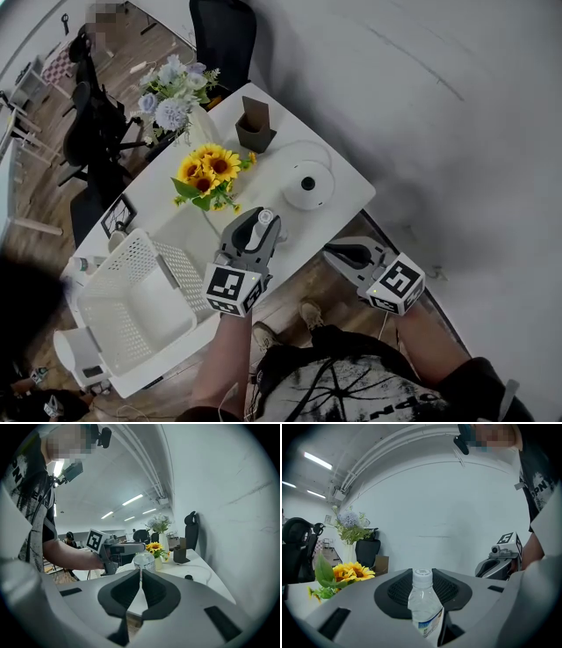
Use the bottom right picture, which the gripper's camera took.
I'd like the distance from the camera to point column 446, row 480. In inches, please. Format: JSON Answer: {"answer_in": 23.5}
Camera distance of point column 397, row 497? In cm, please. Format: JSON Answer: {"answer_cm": 77.1}
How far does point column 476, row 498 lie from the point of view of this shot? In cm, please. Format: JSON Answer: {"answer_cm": 49.1}
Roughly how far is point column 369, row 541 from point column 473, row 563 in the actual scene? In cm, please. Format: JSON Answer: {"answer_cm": 112.3}
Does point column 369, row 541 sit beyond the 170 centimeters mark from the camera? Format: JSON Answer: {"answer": false}
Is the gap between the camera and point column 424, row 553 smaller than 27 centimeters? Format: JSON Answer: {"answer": false}
